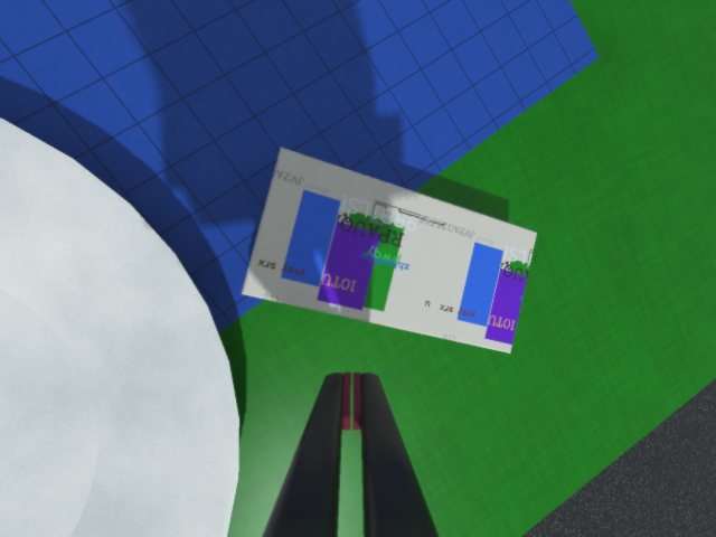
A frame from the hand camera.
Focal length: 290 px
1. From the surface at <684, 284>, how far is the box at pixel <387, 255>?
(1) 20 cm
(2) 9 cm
(1)
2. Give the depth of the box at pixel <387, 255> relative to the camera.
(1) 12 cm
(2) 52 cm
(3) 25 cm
(1)
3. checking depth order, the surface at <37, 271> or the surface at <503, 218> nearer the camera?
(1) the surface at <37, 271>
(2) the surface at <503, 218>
(1)
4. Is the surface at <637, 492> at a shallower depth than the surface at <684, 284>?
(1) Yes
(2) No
(2)
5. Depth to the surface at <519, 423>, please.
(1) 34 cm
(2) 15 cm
(2)
